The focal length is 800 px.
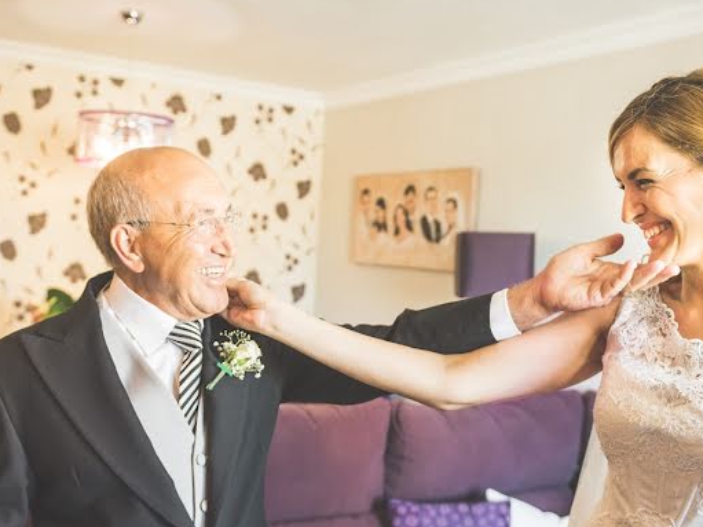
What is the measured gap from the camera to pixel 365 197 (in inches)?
212

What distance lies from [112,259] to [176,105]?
152 inches

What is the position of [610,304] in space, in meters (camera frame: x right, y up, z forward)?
(0.54, -0.09, 1.68)

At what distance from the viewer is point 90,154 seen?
170 inches

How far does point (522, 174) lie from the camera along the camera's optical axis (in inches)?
170

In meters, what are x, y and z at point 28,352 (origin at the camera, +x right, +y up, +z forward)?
(-0.58, -0.16, 1.41)

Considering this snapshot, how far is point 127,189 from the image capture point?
4.94 ft

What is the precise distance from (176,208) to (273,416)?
0.46 meters

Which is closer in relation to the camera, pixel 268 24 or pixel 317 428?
pixel 317 428

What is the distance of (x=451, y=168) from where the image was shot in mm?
4739

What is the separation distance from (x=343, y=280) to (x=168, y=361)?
4120 mm

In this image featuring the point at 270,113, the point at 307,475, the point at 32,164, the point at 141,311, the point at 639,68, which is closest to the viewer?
the point at 141,311

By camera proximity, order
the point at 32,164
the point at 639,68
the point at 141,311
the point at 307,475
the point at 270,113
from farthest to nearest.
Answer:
the point at 270,113
the point at 32,164
the point at 639,68
the point at 307,475
the point at 141,311

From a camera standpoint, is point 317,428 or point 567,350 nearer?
point 567,350

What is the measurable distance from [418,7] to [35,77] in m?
2.41

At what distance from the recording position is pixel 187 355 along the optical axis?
1.51 meters

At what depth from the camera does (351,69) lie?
194 inches

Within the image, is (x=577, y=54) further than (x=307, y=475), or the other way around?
(x=577, y=54)

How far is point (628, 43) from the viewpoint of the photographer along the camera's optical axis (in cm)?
380

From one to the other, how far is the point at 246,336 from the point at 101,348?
0.90 ft

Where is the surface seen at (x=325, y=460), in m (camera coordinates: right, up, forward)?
(-0.09, -0.70, 2.79)

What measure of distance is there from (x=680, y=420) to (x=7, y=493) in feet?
3.89

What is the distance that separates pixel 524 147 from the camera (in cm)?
431
